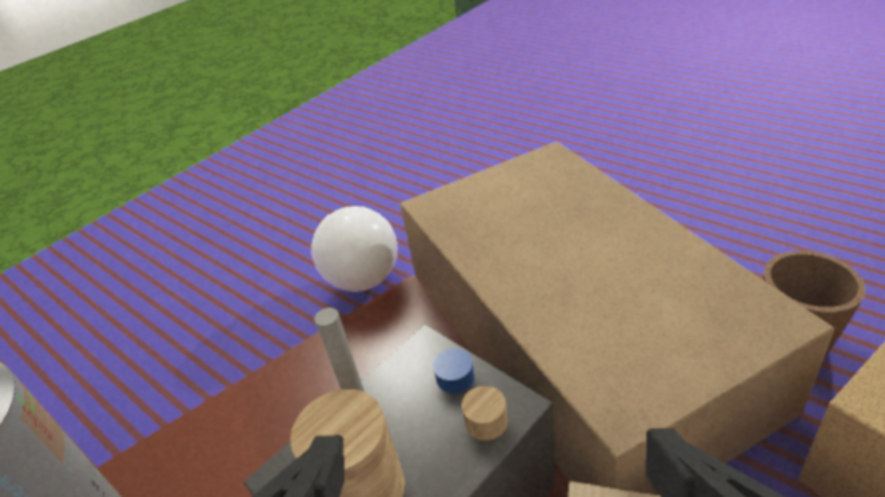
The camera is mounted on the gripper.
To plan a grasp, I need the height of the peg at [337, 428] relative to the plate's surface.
0.04 meters
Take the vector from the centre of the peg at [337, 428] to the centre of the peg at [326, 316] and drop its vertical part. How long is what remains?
0.04 meters
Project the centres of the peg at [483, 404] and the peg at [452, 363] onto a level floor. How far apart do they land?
0.03 meters
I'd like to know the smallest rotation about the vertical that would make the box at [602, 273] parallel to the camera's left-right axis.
63°
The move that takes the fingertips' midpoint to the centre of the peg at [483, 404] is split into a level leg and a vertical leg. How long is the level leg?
0.08 meters
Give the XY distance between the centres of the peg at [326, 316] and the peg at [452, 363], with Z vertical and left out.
0.04 meters
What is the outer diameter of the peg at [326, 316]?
0.01 meters
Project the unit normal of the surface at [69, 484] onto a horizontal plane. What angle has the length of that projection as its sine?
90°
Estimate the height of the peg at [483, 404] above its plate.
0.01 meters
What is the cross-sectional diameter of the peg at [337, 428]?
0.03 meters
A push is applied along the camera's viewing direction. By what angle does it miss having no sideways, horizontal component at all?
51°
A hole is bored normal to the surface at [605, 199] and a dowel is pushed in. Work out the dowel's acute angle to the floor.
90°
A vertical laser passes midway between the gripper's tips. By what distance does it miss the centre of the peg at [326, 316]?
0.11 meters
